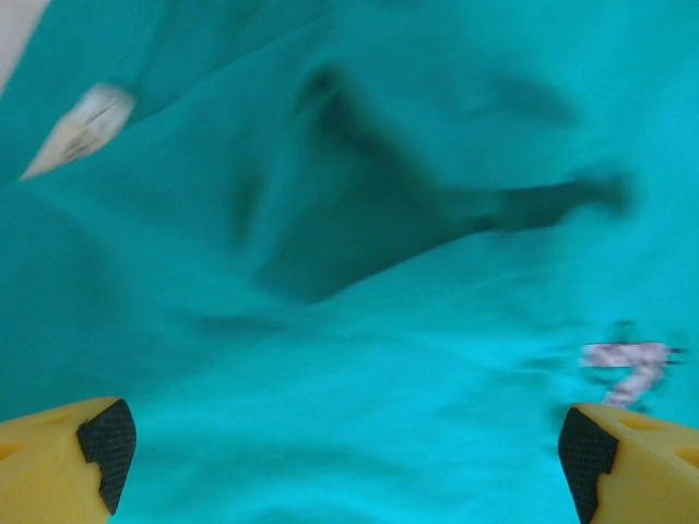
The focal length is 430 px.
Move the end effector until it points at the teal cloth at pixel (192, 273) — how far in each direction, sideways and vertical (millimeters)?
Left by 45 millimetres, up by 15 millimetres.
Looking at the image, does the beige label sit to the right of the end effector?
No.
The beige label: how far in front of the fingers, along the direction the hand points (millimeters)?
~47 millimetres.
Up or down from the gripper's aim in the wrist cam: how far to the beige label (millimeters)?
Up by 57 millimetres.
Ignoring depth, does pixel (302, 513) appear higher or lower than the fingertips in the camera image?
Lower.
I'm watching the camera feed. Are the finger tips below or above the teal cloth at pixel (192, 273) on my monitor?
Below.
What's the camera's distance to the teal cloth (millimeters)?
~126 millimetres.
